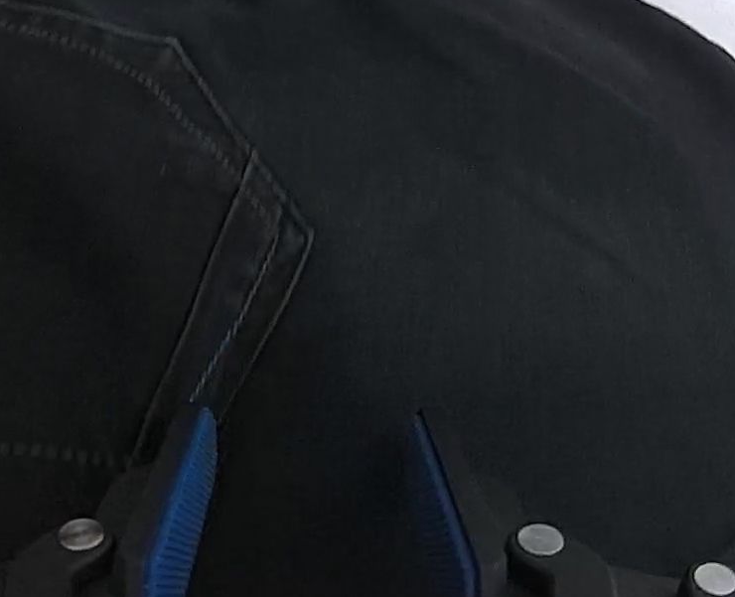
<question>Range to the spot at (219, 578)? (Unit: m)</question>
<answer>The spot at (219, 578) sits about 0.109m away.</answer>
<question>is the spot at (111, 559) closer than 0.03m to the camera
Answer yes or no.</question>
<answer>no</answer>
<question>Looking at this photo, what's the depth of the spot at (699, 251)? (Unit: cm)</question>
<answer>Maybe 20.0cm.</answer>
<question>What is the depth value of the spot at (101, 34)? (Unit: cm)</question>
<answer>That's 14.2cm.</answer>
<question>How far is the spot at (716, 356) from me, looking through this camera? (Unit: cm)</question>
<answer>Roughly 18.5cm.</answer>
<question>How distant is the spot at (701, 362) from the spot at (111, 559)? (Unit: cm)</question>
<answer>They're about 18.2cm apart.</answer>
